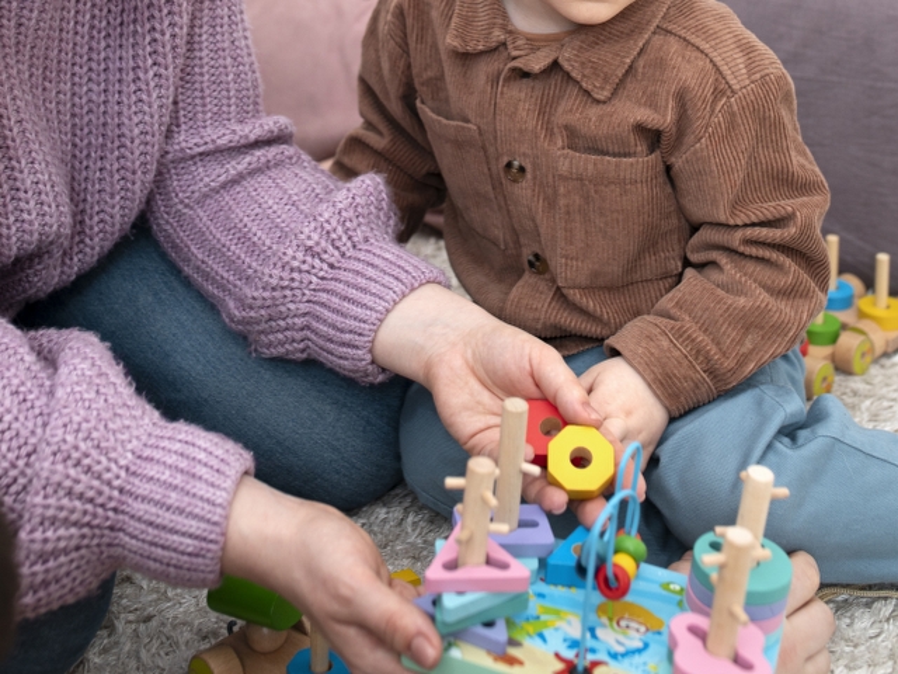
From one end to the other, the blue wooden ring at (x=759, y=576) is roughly 0.05 meters.
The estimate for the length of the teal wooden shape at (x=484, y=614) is 0.05 meters.
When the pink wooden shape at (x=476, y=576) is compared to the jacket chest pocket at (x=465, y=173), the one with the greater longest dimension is the jacket chest pocket.
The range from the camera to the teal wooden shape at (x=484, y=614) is 0.79 meters.
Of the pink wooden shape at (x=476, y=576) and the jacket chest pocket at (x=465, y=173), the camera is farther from the jacket chest pocket.
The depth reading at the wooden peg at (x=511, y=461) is 0.81 meters.
